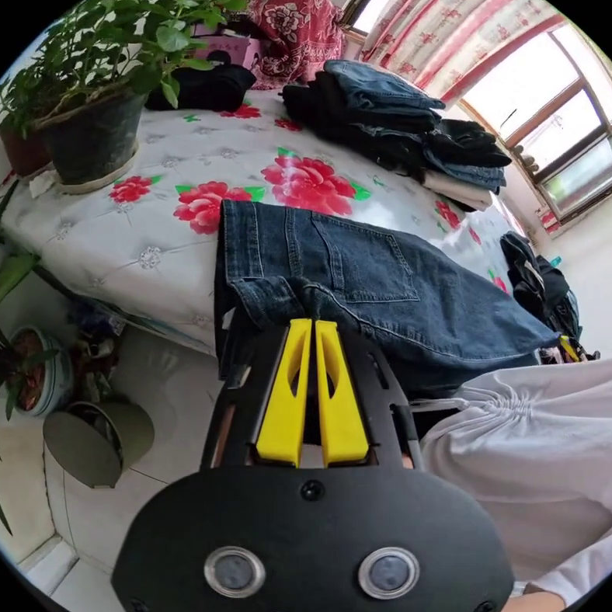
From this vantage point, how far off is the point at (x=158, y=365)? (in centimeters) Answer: 96.8
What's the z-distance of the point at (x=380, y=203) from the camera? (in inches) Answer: 21.7
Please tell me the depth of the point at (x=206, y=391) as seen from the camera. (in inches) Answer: 39.4
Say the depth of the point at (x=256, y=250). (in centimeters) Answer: 31.0
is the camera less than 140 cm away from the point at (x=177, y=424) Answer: yep
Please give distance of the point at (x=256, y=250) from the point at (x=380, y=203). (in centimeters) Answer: 42.0
